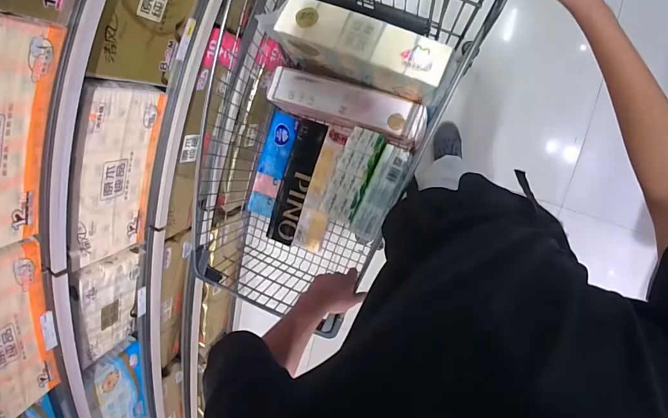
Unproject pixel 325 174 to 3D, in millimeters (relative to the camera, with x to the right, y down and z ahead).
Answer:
(-22, -84, 979)

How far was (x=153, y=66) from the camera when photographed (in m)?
0.778

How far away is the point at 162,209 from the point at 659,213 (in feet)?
3.315

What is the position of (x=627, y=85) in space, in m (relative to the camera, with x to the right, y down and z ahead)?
(0.303, -0.126, 0.316)

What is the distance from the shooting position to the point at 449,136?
4.395 feet

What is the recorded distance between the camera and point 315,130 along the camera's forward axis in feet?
3.196

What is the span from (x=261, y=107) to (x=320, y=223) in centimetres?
48.6

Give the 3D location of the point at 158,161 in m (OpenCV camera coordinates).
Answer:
(-0.447, -0.102, 0.918)

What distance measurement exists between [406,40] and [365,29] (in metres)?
0.083

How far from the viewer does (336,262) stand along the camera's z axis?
105.4cm

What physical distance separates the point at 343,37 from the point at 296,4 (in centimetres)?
12.9

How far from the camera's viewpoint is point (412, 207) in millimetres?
610

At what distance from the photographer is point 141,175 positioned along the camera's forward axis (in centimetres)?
88.4

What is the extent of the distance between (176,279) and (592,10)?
4.079 ft

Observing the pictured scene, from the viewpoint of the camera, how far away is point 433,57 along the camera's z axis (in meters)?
0.672

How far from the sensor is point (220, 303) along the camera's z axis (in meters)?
1.446

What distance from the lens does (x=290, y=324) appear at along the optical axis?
23.38 inches
